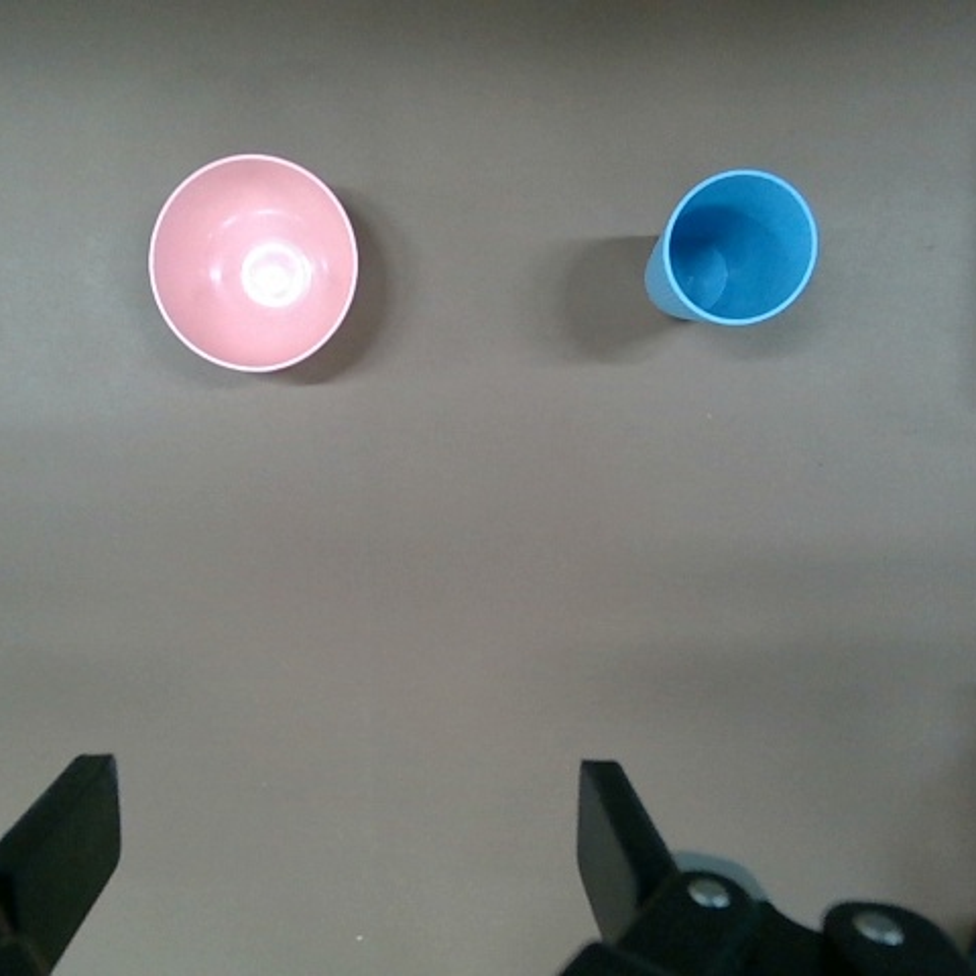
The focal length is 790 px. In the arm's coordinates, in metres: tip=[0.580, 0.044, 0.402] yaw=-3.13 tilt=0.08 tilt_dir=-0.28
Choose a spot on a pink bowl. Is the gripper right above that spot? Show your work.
Pink bowl: pixel (251, 245)
Going straight down, the gripper lands at: (433, 522)
Offset right in the image ≈ -0.121 m
Offset up in the image ≈ 0.194 m
Image right, in the arm's axes = (cos(yaw), sin(yaw)) = (cos(-3.13), sin(-3.13)) = (-1.000, -0.012)
Image up, in the arm's axes = (-sin(yaw), cos(yaw)) = (0.012, -1.000)
Move = offset right · image right + offset up · image up = -0.121 · (-1.000, -0.012) + 0.194 · (0.012, -1.000) = (0.123, -0.193) m
New position = tip + move = (0.580, 0.044) + (0.123, -0.193) = (0.703, -0.149) m
Length of the move = √(0.123² + (-0.193)²) = 0.229 m
Lined up (within 0.02 m)? 0.229 ≥ 0.02, so no
